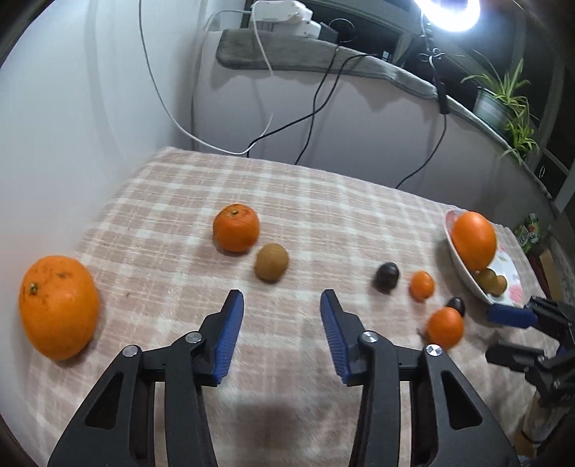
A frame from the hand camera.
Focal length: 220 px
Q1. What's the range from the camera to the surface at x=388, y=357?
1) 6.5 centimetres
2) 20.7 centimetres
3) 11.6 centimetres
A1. 1)

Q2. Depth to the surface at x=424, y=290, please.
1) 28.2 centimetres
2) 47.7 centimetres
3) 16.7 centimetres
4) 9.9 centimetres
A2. 3)

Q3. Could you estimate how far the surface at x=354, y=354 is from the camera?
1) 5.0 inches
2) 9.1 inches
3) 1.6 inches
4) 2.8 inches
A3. 4)

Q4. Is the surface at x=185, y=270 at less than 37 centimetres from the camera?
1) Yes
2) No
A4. 1)

